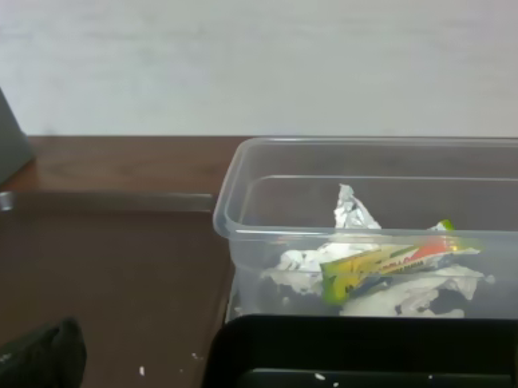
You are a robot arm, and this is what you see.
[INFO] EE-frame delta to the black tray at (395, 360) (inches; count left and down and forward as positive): (-2.5, +5.4, +5.4)
